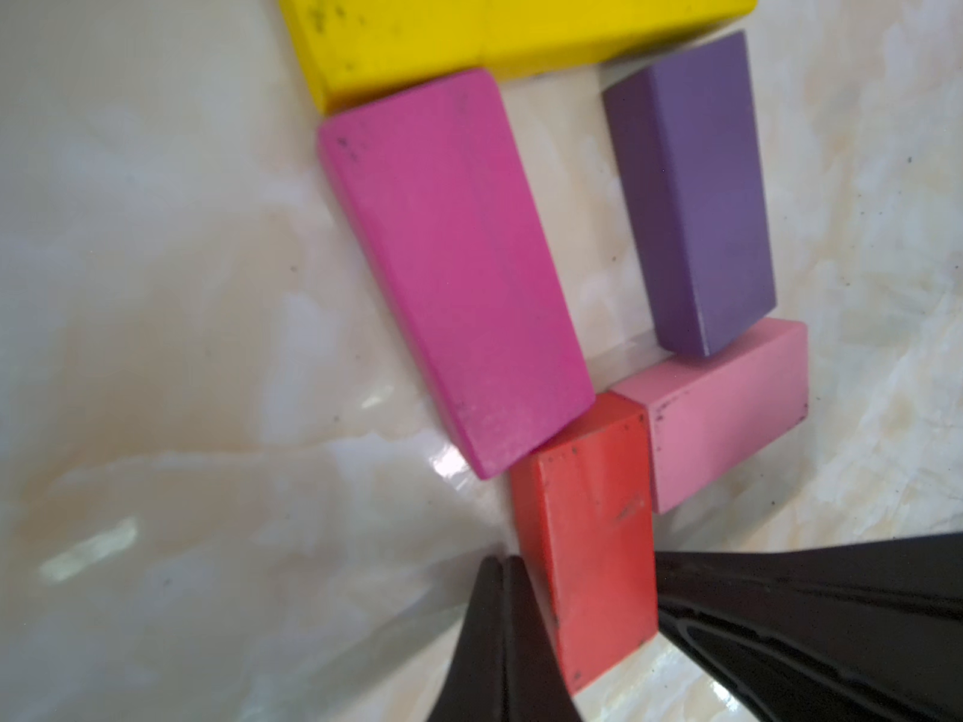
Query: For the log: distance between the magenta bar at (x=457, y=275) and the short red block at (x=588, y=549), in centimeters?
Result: Best guess: 6.0 cm.
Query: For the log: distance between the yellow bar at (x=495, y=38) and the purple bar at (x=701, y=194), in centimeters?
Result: Best guess: 5.1 cm.
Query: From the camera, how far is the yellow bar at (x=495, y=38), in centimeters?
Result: It's 6.1 cm away.
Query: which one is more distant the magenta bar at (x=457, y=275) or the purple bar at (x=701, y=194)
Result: Looks like the purple bar.
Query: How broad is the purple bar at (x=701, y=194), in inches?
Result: About 1.2 in across.
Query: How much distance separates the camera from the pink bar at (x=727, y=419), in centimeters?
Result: Close to 10.2 cm.
